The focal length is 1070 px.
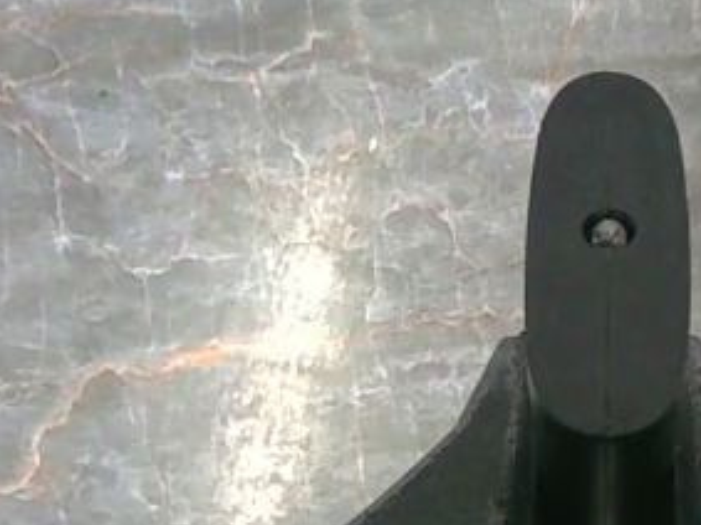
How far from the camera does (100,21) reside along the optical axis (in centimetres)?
36.0

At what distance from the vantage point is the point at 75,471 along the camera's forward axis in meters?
0.367

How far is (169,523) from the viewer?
36.3 centimetres

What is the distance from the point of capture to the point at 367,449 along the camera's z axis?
1.160ft

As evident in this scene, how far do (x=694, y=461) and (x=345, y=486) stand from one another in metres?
0.267

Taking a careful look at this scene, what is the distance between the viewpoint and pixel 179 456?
14.25 inches

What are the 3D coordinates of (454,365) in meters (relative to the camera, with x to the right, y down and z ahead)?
(0.034, 0.033, 0.348)

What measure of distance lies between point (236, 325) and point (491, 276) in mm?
82

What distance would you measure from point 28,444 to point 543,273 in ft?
0.985

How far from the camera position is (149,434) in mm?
363

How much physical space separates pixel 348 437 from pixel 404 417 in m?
0.019

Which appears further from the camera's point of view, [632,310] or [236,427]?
[236,427]

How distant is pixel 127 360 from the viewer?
36.3 cm

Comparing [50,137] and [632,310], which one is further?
[50,137]

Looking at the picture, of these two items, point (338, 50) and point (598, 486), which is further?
point (338, 50)

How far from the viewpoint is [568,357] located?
94 mm

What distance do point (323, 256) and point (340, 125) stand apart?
0.042 metres

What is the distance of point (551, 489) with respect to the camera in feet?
0.332

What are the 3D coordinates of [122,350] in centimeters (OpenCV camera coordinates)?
(-6.8, 2.7, 36.3)

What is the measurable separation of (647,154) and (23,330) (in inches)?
11.81

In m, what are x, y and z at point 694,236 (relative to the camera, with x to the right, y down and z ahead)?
(0.111, -0.008, 0.336)
